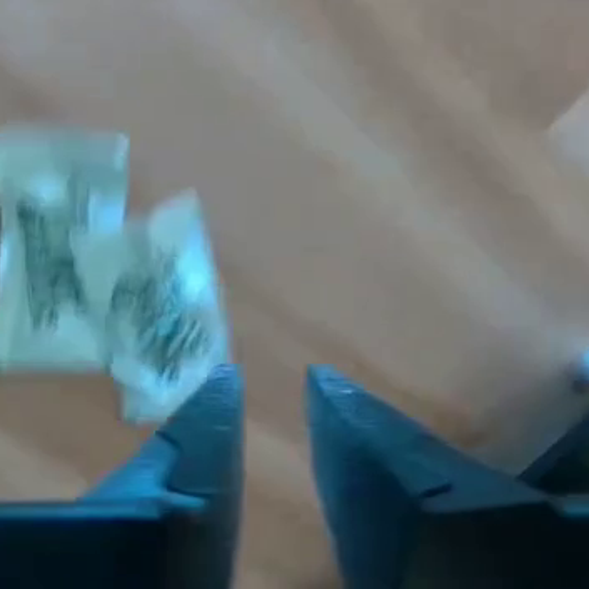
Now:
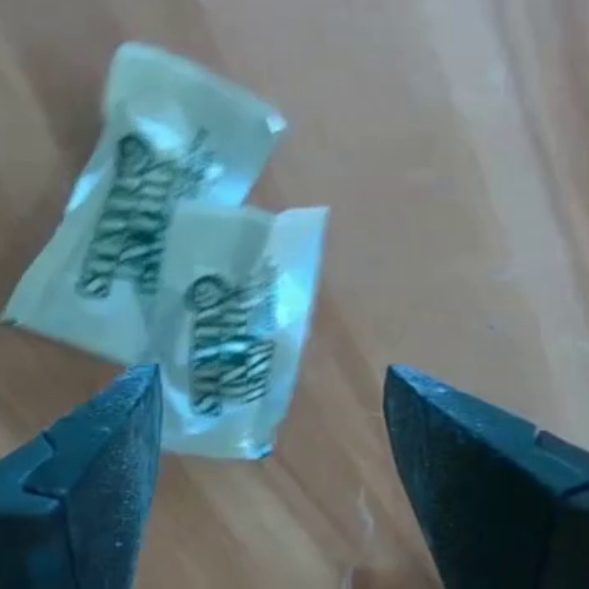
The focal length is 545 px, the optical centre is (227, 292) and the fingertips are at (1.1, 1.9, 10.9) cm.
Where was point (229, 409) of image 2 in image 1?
[186, 370]
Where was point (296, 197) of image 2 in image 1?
[162, 192]
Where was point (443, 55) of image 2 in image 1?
[223, 46]
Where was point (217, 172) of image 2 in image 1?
[96, 199]
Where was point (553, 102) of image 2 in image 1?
[328, 52]
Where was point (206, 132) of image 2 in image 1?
[77, 172]
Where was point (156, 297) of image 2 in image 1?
[91, 312]
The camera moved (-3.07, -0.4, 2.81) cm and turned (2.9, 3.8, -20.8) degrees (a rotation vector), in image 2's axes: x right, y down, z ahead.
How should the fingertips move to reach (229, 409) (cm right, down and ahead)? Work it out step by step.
Match in image 1: (186, 370)
Lens distortion: small
Corrected for the turn = (186, 370) rotated by (-2.9, -3.8, 20.8) degrees = (119, 372)
Shift in x = 119 - 229 = -110 px
Pixels from centre = 119 - 227 = -108 px
Depth = (focal length · move right - pixels from centre · move ahead) / shift = (545 · (-3.07) - (-108) · 2.81) / (-110) = (-1673.15 - (-303.48)) / (-110) = -1369.67 / (-110) = 12.5 cm
Right of the camera = (x - centre x) · depth / focal length = (229 - 227) · 12.5 / 545 = 0.0 cm
Down from the camera = (y - centre y) · depth / focal length = (409 - 292) · 12.5 / 545 = 2.7 cm
From the fingertips = (right, down, depth) - fingertips = (0.0, 2.7, 12.5) - (1.1, 1.9, 10.9) = (-1.1, 0.8, 1.6) cm
Between the fingers? maybe
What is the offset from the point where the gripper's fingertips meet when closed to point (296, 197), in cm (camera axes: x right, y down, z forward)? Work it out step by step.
Match in image 1: (162, 192)
Lens distortion: small
Corrected for the turn = (162, 192) rotated by (-2.9, -3.8, 20.8) degrees = (161, 196)
Shift in x = 161 - 296 = -135 px
Pixels from centre = 161 - 227 = -66 px
Depth = (focal length · move right - pixels from centre · move ahead) / shift = (545 · (-3.07) - (-66) · 2.81) / (-135) = (-1673.15 - (-185.46)) / (-135) = -1487.69 / (-135) = 11.0 cm
Right of the camera = (x - centre x) · depth / focal length = (296 - 227) · 11.0 / 545 = 1.4 cm
Down from the camera = (y - centre y) · depth / focal length = (197 - 292) · 11.0 / 545 = -1.9 cm
From the fingertips = (right, down, depth) - fingertips = (1.4, -1.9, 11.0) - (1.1, 1.9, 10.9) = (0.3, -3.8, 0.1) cm
Between the fingers? no
